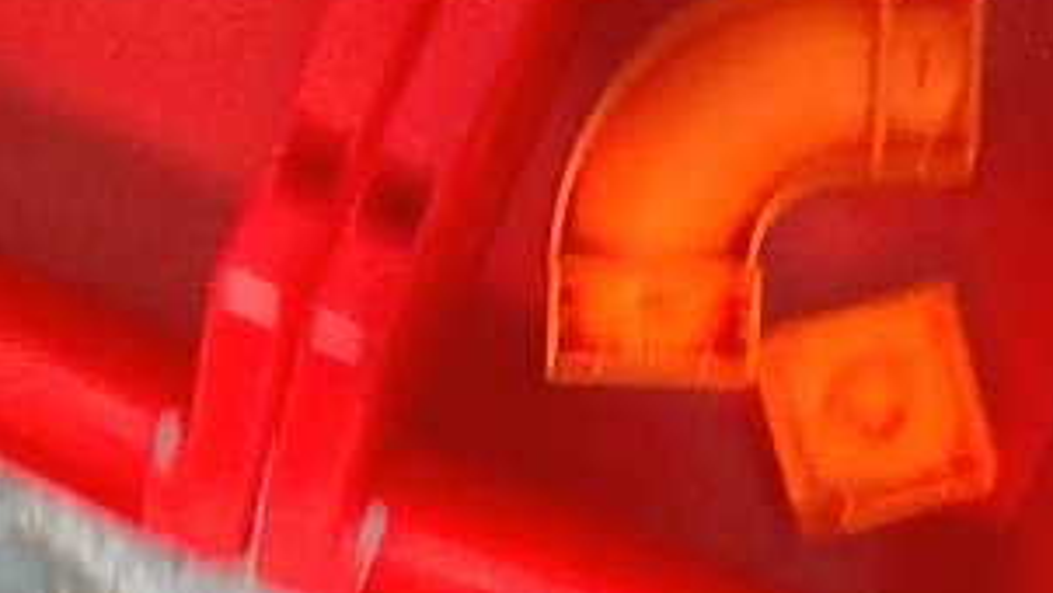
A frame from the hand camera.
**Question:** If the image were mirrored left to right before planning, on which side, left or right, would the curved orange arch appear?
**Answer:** left

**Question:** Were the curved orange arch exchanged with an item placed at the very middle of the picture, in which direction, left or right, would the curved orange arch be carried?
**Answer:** left

